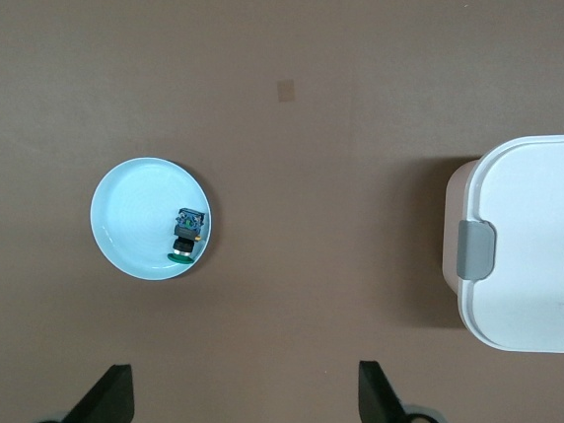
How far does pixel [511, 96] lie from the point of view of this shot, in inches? around 21.1 in
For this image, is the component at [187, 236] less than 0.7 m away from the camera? yes
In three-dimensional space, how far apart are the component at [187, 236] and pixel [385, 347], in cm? around 34.7 cm
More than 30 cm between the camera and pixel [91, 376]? yes
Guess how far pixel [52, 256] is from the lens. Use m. around 0.600 m
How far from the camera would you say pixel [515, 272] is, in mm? around 409 mm
